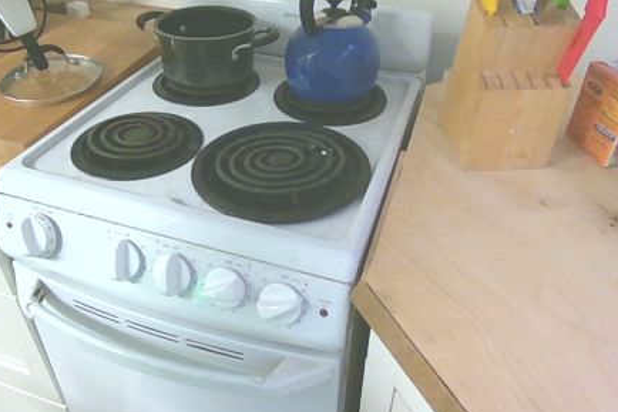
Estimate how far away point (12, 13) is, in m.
0.769
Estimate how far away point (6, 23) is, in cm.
77.1
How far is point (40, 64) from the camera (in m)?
0.906
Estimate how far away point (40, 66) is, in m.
0.907
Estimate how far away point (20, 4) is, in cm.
77.0
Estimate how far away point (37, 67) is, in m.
0.906
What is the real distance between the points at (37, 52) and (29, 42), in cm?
2.3
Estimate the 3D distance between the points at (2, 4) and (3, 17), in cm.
1.7
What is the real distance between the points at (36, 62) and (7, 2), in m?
0.151
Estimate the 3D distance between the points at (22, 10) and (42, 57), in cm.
13.5
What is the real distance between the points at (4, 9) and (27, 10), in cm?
2.9
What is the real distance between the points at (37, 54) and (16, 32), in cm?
11.0
